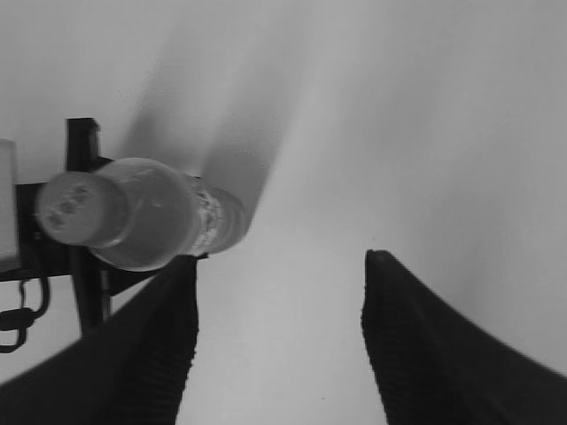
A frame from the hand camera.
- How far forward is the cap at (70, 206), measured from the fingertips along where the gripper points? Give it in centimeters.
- 6.3cm.
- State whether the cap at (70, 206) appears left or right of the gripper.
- Left.
